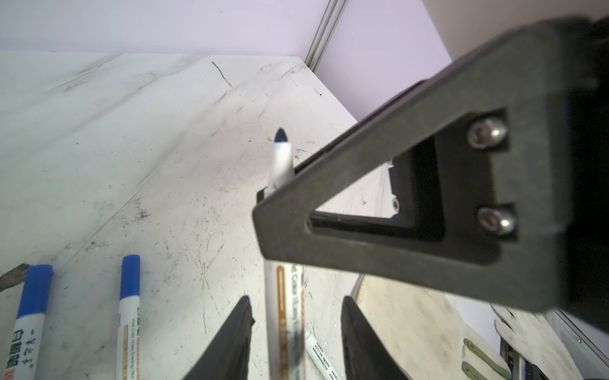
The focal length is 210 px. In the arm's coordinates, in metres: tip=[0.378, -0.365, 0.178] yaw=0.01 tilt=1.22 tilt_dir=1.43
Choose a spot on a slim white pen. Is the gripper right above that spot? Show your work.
Slim white pen: pixel (284, 289)
Where the gripper would land: (300, 307)
Error right in the picture ≈ -0.018 m
Error up in the picture ≈ -0.003 m
Picture right, in the arm's axes = (cos(yaw), sin(yaw)) = (cos(0.01), sin(0.01)) = (1.000, 0.010)
Picture up, in the arm's axes = (-sin(yaw), cos(yaw)) = (-0.010, 1.000)
Move = error right × picture right + error up × picture up = -0.018 × (1.000, 0.010) + (-0.003) × (-0.010, 1.000) = (-0.018, -0.003) m
Target = tip + move = (0.378, -0.365) + (-0.018, -0.003) = (0.360, -0.368) m
Length of the move = √((-0.018)² + (-0.003)²) = 0.018 m
Lined up (within 0.02 m)? 0.018 < 0.02, so yes
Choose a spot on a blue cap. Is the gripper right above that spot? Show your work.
Blue cap: pixel (130, 275)
Where the gripper would land: (300, 307)
Error right in the picture ≈ -0.105 m
Error up in the picture ≈ 0.045 m
Picture right, in the arm's axes = (cos(yaw), sin(yaw)) = (cos(0.01), sin(0.01)) = (1.000, 0.010)
Picture up, in the arm's axes = (-sin(yaw), cos(yaw)) = (-0.010, 1.000)
Move = error right × picture right + error up × picture up = -0.105 × (1.000, 0.010) + 0.045 × (-0.010, 1.000) = (-0.105, 0.044) m
Target = tip + move = (0.378, -0.365) + (-0.105, 0.044) = (0.273, -0.321) m
Length of the move = √((-0.105)² + 0.044²) = 0.114 m
Lined up (within 0.02 m)? 0.114 ≥ 0.02, so no
